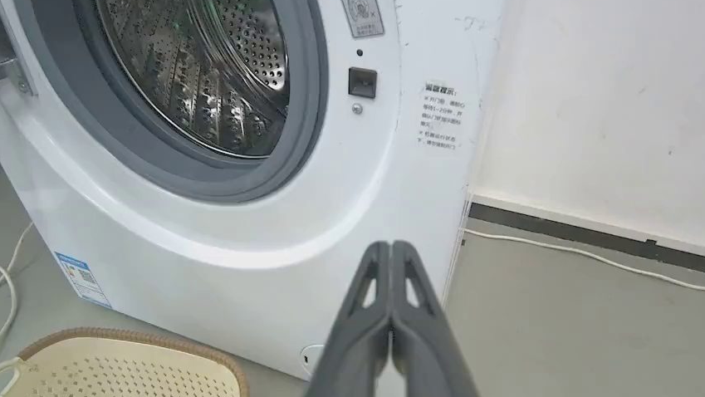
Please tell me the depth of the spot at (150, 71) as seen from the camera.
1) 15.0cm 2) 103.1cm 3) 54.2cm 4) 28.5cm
3
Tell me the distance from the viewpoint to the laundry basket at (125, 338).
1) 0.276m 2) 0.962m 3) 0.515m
3
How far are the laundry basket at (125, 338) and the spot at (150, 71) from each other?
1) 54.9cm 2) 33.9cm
2
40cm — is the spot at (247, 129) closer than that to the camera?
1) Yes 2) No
2
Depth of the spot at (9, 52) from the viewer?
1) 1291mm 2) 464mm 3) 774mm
2
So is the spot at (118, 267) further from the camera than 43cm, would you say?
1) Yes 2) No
1
